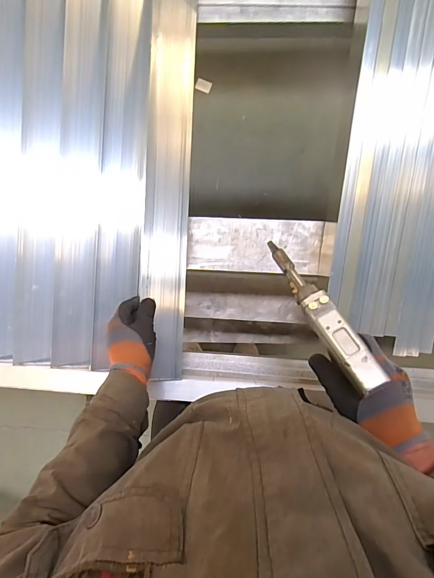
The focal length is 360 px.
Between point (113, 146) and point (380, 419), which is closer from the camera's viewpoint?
point (380, 419)

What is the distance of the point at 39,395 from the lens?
1.448 m

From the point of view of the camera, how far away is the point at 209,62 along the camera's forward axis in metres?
1.488

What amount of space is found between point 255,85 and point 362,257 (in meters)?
1.109

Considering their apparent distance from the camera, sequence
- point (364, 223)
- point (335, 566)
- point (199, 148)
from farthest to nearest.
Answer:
1. point (199, 148)
2. point (364, 223)
3. point (335, 566)

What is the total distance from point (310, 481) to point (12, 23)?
860mm

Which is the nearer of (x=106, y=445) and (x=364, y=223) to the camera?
(x=106, y=445)

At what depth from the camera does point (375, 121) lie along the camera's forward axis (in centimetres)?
61.2

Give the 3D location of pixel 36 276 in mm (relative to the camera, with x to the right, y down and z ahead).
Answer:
(-336, -20, 648)

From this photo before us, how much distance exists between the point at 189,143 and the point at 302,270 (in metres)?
0.304

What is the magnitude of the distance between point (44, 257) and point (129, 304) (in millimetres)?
202

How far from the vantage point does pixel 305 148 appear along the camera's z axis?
1.481 metres

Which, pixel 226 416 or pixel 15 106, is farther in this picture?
pixel 15 106

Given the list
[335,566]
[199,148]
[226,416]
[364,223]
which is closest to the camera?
[335,566]

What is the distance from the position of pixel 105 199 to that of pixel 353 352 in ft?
1.609

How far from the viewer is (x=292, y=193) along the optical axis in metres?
1.437

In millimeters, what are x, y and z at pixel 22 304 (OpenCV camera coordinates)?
(-357, 30, 631)

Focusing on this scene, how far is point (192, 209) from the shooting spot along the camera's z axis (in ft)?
4.867

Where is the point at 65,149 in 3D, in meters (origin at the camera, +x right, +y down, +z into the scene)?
(-0.276, -0.247, 0.664)

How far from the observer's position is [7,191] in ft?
2.157

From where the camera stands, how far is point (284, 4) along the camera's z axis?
730 millimetres

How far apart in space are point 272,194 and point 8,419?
4.679ft

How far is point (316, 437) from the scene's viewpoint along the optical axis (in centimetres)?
28.8
